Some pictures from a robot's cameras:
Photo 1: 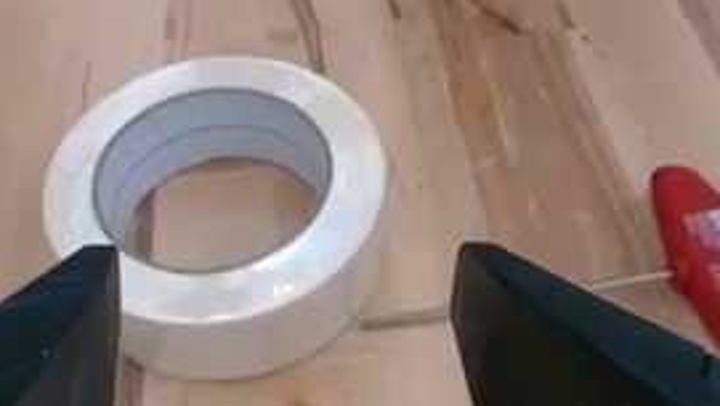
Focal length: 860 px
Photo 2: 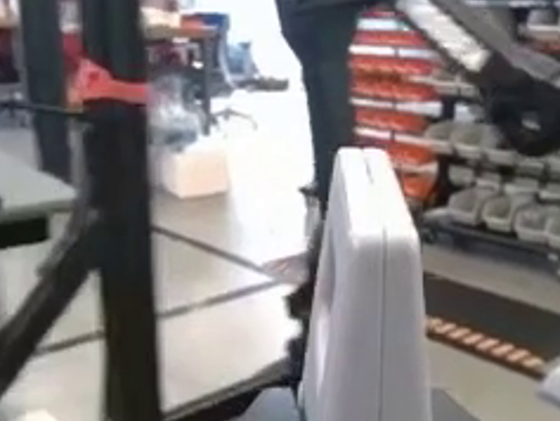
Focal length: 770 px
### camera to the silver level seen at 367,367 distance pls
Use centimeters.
8.1

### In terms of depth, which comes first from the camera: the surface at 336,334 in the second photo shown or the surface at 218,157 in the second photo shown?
surface at 336,334 in the second photo shown

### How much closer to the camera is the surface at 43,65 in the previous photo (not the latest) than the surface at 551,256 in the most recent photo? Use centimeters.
293.3

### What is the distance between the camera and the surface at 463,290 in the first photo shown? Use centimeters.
11.2

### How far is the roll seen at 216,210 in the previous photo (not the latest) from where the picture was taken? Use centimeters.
32.1

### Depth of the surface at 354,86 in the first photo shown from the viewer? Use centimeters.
35.9

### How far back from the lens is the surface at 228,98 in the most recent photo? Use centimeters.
505.4

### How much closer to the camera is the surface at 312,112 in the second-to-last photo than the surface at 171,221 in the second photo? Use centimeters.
388.5

